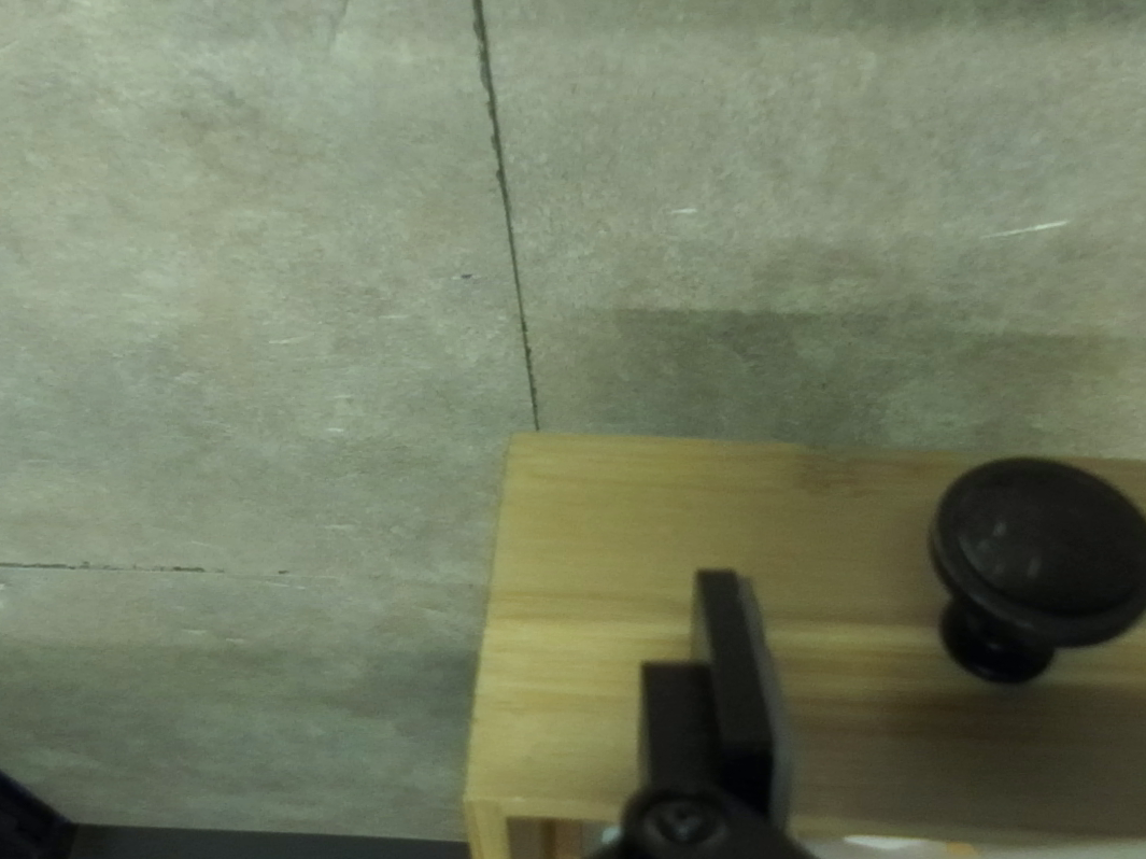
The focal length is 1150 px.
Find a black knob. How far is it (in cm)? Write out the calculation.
Location: (1046, 552)
Opposite edges: (986, 464), (1078, 644)
Span in pixels = √((1078 − 986)² + (644 − 464)²) = 202 px
Actual span ≈ 2.9 cm
Depth = focal length × actual span ÷ span in pixels = 1150 × 2.9 ÷ 202 = 16.5 cm
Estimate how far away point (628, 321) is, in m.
0.276
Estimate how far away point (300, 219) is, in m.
0.254
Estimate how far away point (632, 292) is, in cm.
26.7
